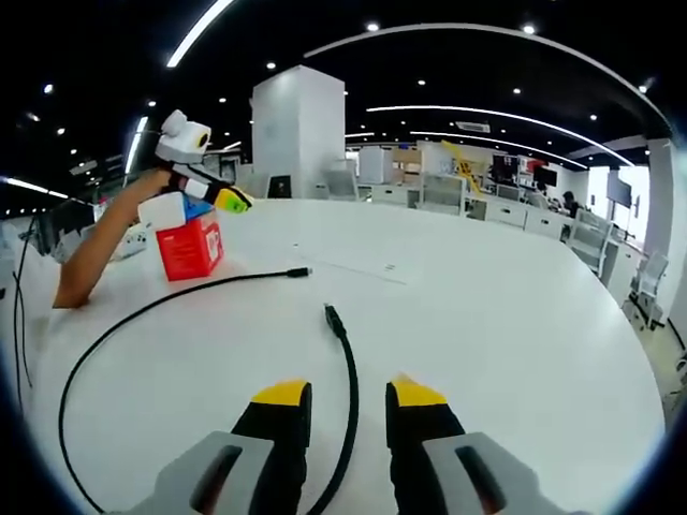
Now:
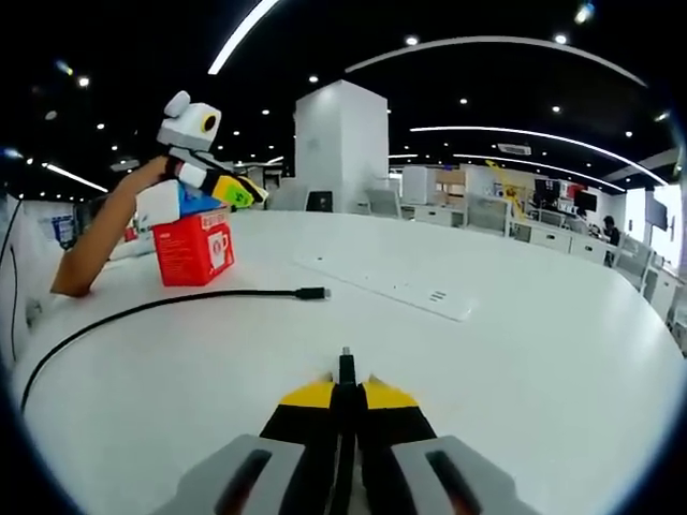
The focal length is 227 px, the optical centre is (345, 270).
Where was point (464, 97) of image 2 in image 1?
[422, 78]
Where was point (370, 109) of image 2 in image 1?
[328, 93]
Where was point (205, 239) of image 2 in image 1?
[204, 238]
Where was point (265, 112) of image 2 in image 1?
[222, 100]
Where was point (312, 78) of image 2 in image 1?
[270, 65]
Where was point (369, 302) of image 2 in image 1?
[341, 274]
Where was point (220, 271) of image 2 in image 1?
[216, 263]
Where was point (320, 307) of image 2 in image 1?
[305, 283]
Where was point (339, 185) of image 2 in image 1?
[297, 168]
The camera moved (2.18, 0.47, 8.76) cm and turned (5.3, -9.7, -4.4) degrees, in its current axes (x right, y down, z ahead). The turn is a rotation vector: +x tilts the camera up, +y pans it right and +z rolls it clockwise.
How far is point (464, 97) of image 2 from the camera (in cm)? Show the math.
Same point in image 1: (422, 78)
Lens distortion: too large to triangulate
Depth ≈ 254.3 cm
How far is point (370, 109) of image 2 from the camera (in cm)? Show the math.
Same point in image 1: (328, 93)
Lens distortion: too large to triangulate
Depth ≈ 265.1 cm
